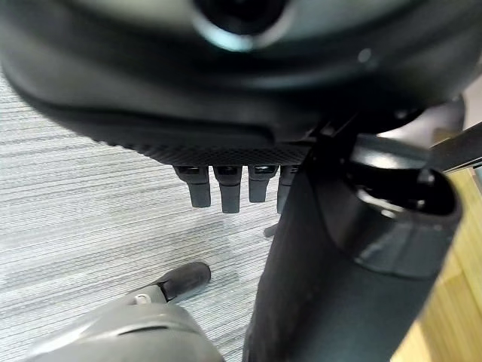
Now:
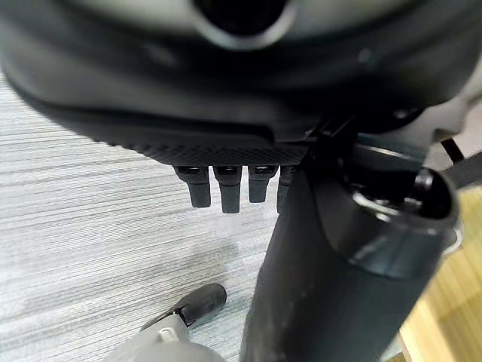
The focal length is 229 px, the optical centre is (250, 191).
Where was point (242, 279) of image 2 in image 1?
[227, 255]
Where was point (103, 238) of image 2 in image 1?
[82, 214]
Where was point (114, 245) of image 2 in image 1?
[93, 221]
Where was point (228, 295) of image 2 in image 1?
[212, 271]
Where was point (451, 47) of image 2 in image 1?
on the gripper
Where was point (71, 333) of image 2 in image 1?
[54, 306]
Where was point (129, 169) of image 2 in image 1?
hidden
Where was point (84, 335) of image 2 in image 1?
[67, 309]
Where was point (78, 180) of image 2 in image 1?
[54, 154]
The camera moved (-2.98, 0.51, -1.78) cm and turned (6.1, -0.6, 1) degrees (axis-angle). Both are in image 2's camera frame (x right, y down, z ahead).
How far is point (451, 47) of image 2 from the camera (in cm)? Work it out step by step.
Same point in image 1: it moves with the camera, so can't triangulate
Estimated depth: about 4.5 cm
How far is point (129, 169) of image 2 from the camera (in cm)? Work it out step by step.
Same point in image 1: hidden, so can't triangulate
Estimated depth: about 58.4 cm
